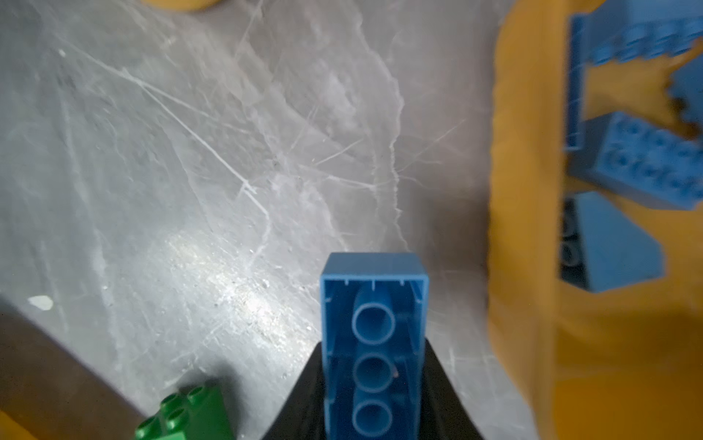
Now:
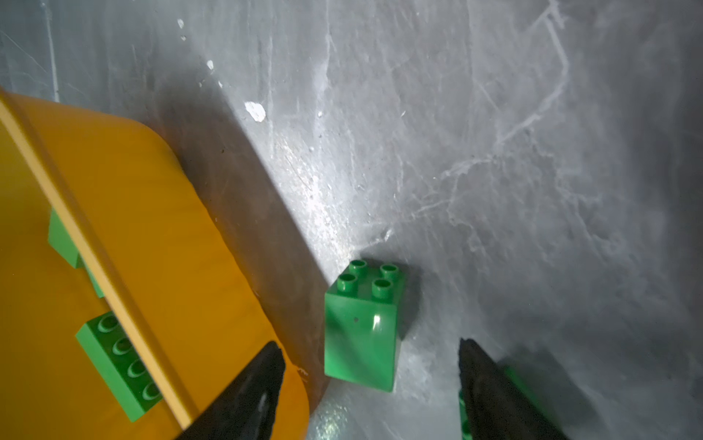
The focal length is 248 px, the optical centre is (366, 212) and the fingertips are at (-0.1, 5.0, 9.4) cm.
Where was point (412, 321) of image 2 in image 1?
[238, 421]
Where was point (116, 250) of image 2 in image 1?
out of view
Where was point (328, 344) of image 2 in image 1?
out of view
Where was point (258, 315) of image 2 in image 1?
out of view
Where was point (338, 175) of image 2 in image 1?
[137, 330]
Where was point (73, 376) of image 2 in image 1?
out of view
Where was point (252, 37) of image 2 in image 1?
[23, 245]
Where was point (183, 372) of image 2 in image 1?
out of view
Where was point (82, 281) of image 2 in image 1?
out of view
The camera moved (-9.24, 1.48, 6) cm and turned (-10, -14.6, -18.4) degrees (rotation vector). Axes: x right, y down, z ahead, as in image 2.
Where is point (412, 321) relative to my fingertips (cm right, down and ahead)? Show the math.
Same point in image 1: (238, 421)
Lens distortion: small
With the camera's turn undone = (238, 421) rotated by (10, 14.6, 18.4) degrees = (278, 309)
Disparity in x = 278 − 412 = -134 px
Pixels from centre = 278 − 366 = -88 px
Depth = (focal length × move right − pixels from centre × move ahead) / disparity = (248 × (-9.24) − (-88) × 6) / (-134) = (-2291.52 − (-528)) / (-134) = -1763.52 / (-134) = 13.2 cm
Right of the camera ≈ 2.4 cm
Down from the camera ≈ 5.4 cm
From the fingertips = (right, down, depth) − fingertips = (2.4, 5.4, 13.2) − (-0.1, 5.0, 9.4) = (2.5, 0.4, 3.8) cm
Would closing now pinch that exact spot? no
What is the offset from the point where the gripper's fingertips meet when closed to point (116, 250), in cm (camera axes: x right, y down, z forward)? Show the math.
Same point in image 1: out of view, so can't triangulate
Depth ≈ 9.5 cm
Right of the camera = (x − centre x) × depth / focal length = (116 − 366) × 9.5 / 248 = -9.6 cm
Down from the camera = (y − centre y) × depth / focal length = (250 − 212) × 9.5 / 248 = 1.5 cm
From the fingertips = (right, down, depth) − fingertips = (-9.6, 1.5, 9.5) − (-0.1, 5.0, 9.4) = (-9.5, -3.5, 0.1) cm
Would closing now pinch that exact spot? no
